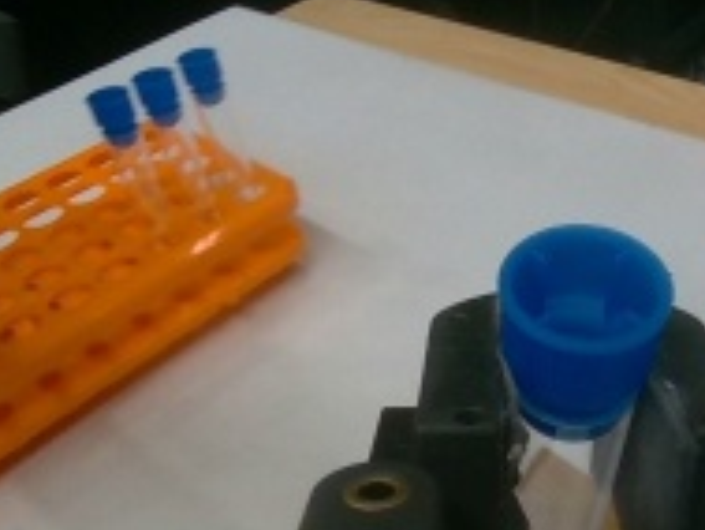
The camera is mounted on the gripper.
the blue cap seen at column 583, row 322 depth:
7 cm.
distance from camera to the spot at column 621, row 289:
7 cm.
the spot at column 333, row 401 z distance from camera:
34 cm.
